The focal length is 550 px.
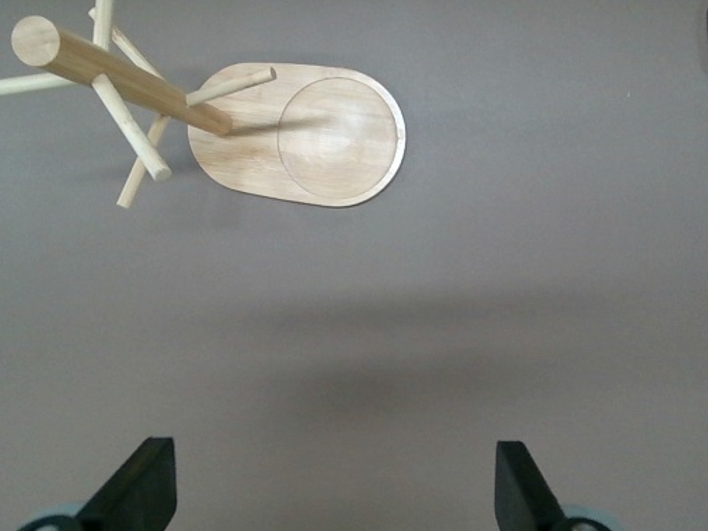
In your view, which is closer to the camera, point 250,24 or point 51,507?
point 250,24

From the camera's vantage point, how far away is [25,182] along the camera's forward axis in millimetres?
572

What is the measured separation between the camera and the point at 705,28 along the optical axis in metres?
0.502

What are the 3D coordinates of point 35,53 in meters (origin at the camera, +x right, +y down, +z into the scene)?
(-0.158, -0.105, 0.269)

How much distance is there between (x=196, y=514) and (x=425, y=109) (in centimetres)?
49.4

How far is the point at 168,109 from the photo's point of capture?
1.339ft

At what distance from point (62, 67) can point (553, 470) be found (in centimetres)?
55.8

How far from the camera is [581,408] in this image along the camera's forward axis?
55.6cm

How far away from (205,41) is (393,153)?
220mm

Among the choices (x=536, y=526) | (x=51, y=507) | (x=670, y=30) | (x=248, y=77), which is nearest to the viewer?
(x=536, y=526)

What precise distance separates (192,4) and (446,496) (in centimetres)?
57.0

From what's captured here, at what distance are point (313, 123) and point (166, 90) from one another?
0.173 meters

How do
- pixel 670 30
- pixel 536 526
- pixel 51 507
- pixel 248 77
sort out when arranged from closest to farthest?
pixel 536 526
pixel 248 77
pixel 670 30
pixel 51 507

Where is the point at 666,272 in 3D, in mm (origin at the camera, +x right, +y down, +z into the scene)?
(314, 7, 533)

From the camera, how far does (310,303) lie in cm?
56.5

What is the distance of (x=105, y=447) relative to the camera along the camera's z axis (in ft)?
1.971

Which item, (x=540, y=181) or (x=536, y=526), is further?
(x=540, y=181)

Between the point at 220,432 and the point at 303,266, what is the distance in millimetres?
200

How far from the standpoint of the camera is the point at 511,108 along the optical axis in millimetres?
526

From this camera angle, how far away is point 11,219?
0.578 metres

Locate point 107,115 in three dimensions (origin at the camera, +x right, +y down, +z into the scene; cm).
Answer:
(-25.3, -15.4, 55.7)

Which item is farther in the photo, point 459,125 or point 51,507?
point 51,507

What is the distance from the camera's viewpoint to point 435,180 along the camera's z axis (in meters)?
0.540
